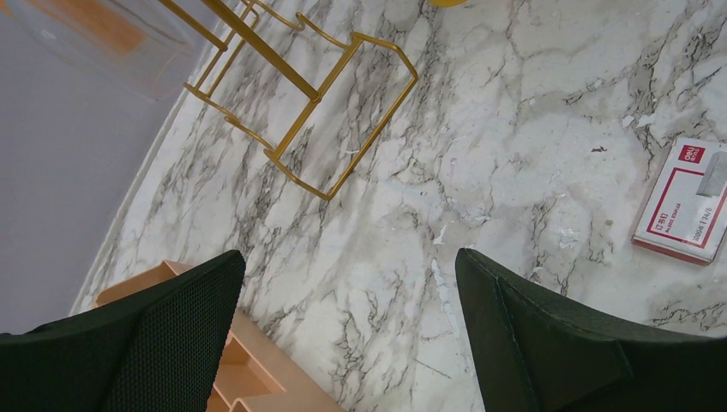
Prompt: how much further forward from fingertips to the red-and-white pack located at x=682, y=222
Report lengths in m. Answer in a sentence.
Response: The approach depth from the fingertips to the red-and-white pack located at x=682, y=222 is about 0.046 meters.

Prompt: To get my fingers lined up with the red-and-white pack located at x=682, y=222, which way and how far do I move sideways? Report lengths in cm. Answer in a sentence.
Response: The sideways correction needed to align the end effector with the red-and-white pack located at x=682, y=222 is 18.8 centimeters right.

